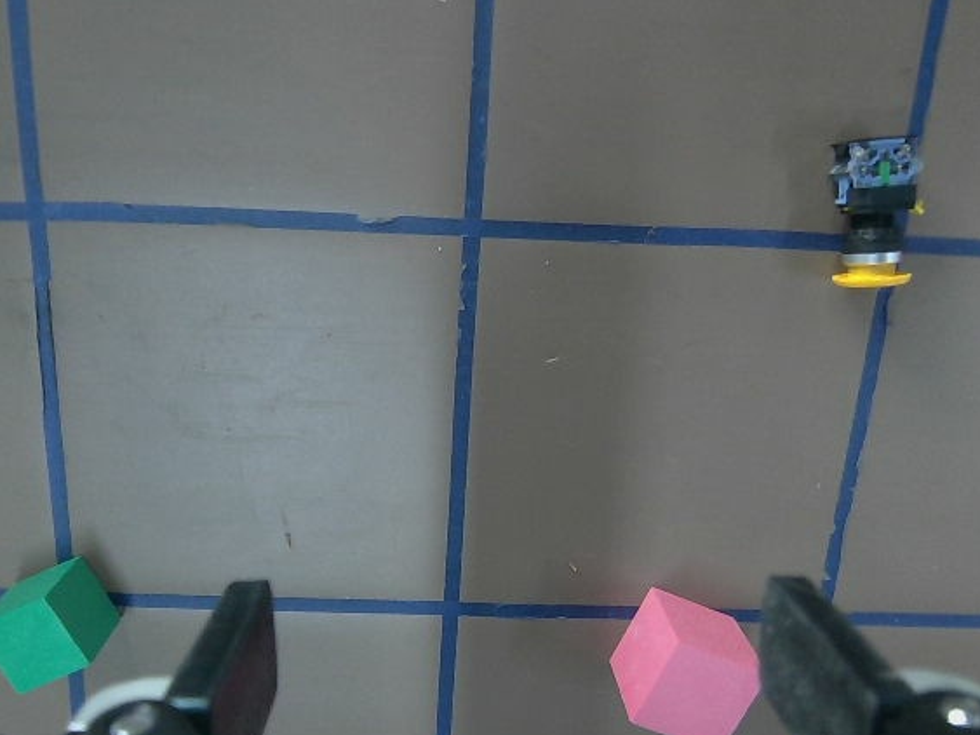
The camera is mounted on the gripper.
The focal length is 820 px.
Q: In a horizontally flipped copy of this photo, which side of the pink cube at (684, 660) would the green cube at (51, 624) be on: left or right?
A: Right.
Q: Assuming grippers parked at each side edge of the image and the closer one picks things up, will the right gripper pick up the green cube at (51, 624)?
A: No.
